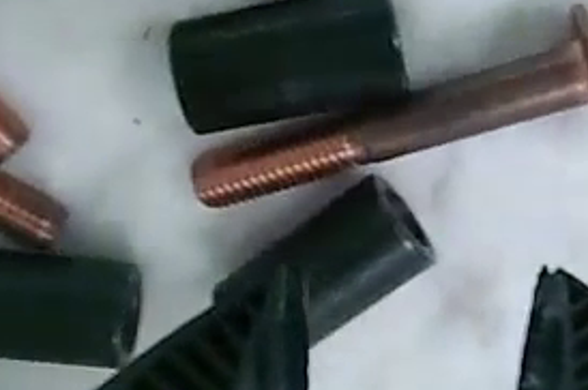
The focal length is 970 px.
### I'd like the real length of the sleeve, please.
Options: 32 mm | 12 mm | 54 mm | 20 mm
32 mm

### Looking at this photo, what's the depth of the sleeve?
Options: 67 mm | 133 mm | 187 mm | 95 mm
133 mm

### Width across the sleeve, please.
16 mm

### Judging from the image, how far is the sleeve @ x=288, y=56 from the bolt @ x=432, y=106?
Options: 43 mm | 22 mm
22 mm

